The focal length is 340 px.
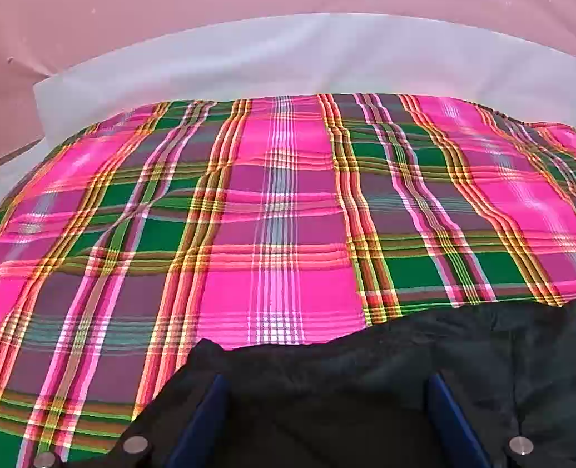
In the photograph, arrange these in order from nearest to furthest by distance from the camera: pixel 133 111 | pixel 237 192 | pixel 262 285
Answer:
pixel 262 285, pixel 237 192, pixel 133 111

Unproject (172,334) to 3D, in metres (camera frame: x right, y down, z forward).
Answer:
(-0.071, 0.059, 0.192)

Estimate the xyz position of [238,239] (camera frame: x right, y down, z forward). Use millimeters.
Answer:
(-38, 4, 263)

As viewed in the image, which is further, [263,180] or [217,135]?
[217,135]

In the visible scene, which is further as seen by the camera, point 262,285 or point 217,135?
point 217,135

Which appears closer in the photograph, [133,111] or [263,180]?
[263,180]

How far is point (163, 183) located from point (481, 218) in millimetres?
310

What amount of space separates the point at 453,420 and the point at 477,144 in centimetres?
42.4

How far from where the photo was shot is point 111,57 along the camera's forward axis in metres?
0.515

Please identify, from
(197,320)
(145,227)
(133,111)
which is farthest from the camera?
(133,111)

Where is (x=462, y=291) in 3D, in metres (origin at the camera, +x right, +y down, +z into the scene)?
(0.119, 0.037, 0.209)

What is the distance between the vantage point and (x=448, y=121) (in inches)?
18.44

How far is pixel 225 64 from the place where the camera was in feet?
1.757

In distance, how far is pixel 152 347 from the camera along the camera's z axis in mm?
185

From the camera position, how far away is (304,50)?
52.0 cm

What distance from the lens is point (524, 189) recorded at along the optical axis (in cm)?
32.3

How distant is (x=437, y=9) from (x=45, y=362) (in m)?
0.678

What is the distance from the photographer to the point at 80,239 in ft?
0.889

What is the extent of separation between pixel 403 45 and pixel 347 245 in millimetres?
442

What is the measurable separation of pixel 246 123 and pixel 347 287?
304 mm

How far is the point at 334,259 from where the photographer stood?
0.796 ft

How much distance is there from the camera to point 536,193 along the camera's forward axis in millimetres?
318

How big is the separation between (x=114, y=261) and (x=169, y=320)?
3.24 inches
